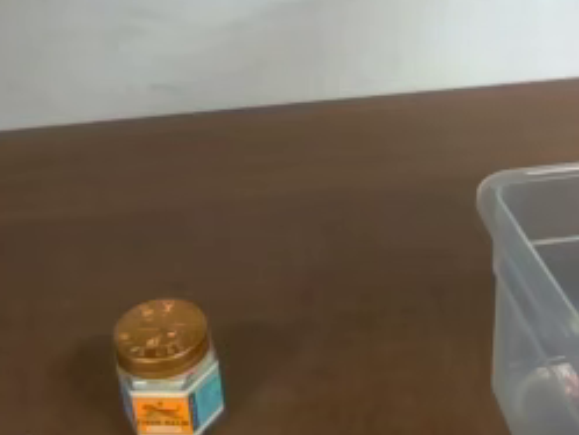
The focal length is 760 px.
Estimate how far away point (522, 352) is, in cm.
26.7
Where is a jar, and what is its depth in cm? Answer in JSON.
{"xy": [161, 333], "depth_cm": 29.9}
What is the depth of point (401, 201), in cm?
47.6
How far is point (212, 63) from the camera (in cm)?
60.6
